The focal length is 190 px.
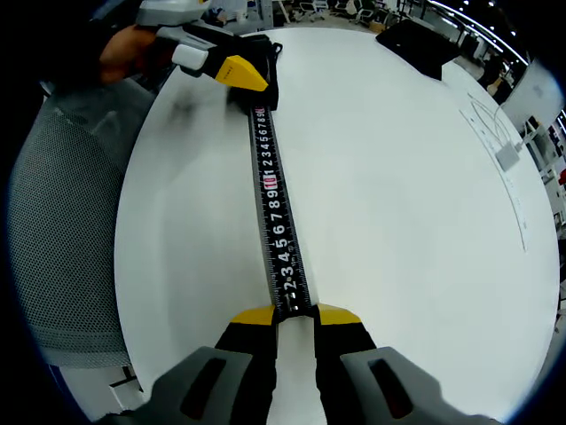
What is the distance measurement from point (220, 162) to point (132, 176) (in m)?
0.13

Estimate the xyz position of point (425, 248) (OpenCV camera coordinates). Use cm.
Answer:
(12.6, 3.2, 13.0)

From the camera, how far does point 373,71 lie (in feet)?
0.77

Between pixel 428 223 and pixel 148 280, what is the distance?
0.883 ft

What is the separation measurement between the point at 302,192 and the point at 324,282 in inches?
2.90

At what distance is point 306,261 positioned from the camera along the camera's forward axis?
5.32 inches

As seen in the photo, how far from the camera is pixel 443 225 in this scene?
0.14 meters

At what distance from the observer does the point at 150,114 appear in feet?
0.76

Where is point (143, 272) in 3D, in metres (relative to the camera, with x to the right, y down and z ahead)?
(-0.137, 0.057, 0.139)

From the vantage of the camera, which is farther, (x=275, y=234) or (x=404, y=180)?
(x=404, y=180)

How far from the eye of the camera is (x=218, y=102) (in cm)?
21.3

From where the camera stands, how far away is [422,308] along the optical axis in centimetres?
11.1

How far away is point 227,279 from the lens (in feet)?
0.44

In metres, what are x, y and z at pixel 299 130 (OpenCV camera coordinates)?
(0.016, -0.084, 0.181)

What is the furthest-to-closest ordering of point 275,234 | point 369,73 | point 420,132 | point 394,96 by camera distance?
point 369,73 → point 394,96 → point 420,132 → point 275,234

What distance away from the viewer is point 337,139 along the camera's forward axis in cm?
17.4

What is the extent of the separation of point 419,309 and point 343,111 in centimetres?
22.0

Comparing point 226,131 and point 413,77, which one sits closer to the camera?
point 226,131

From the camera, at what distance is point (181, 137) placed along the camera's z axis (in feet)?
0.64

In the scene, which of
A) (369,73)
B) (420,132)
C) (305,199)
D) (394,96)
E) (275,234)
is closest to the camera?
(275,234)

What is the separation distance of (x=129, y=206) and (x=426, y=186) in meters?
0.33

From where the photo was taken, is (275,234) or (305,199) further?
(305,199)

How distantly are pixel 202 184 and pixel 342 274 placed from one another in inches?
5.74
